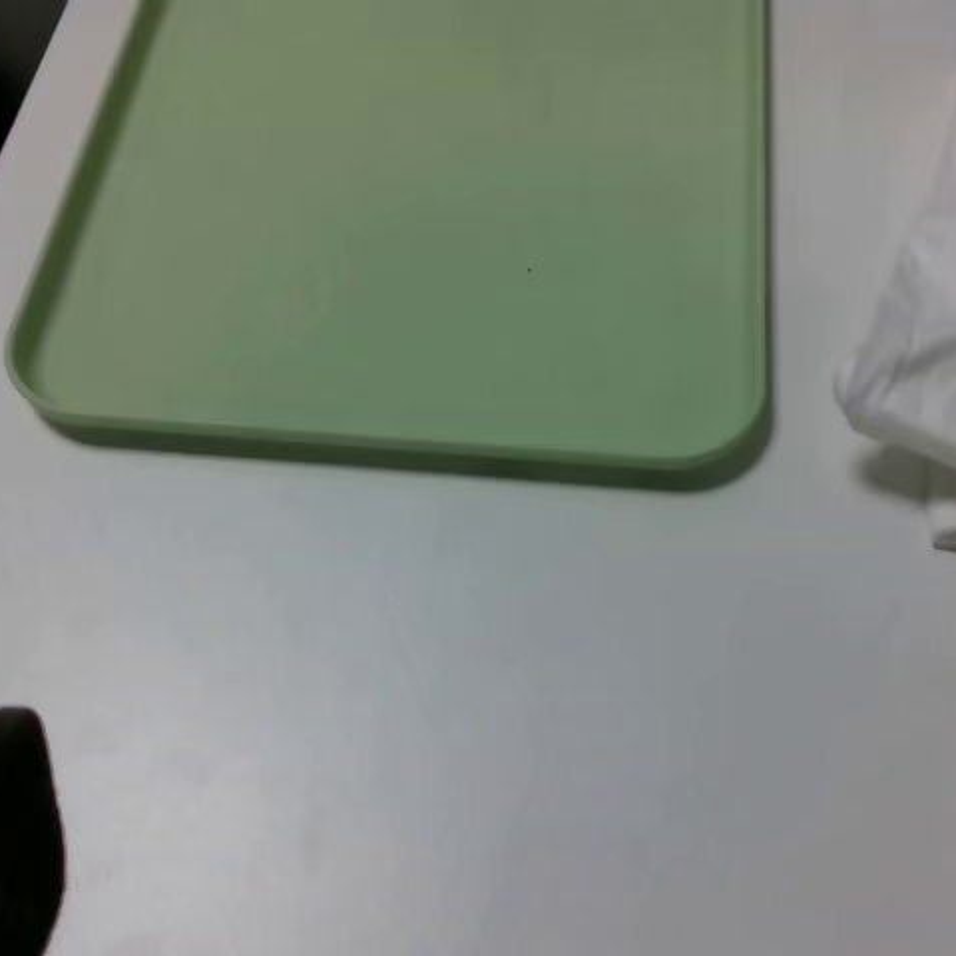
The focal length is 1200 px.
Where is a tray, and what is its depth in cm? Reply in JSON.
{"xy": [395, 218], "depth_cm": 45.9}
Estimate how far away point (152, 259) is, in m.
0.449
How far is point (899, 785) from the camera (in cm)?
35.1
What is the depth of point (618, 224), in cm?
45.6
